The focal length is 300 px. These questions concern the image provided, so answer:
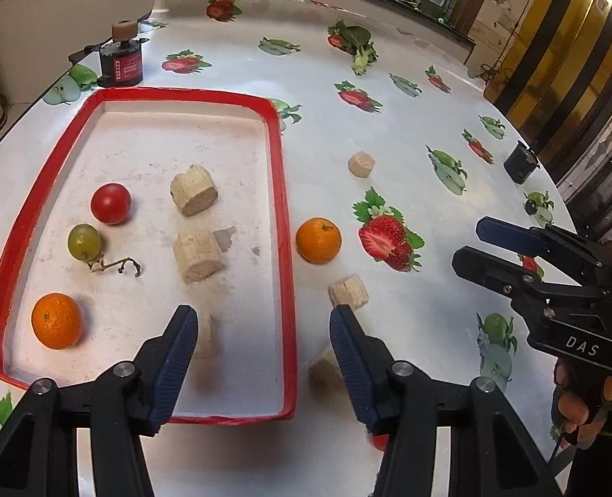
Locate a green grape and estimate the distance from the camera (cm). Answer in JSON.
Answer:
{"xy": [84, 241], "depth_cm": 16.1}

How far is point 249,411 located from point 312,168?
23.0 cm

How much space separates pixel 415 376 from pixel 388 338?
15.3cm

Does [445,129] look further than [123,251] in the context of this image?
Yes

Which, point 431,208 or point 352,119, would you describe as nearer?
point 431,208

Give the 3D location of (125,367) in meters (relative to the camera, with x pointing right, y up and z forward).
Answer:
(-0.051, -0.036, 0.070)

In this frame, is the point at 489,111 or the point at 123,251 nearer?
the point at 123,251

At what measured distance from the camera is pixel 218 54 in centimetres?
38.9

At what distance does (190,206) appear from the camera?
0.21 metres

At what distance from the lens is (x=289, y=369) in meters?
0.17

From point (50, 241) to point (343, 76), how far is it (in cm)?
48.8

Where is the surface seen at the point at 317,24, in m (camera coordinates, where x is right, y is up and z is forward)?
(0.045, 0.490, 0.518)

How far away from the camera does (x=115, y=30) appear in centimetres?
22.2

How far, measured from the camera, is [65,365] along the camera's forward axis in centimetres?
13.4

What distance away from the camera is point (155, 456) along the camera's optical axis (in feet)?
0.42

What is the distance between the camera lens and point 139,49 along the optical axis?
265 millimetres

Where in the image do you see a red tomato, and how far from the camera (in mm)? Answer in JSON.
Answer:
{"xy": [110, 202], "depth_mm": 180}

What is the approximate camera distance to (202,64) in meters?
0.36

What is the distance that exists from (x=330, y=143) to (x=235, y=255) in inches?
7.36
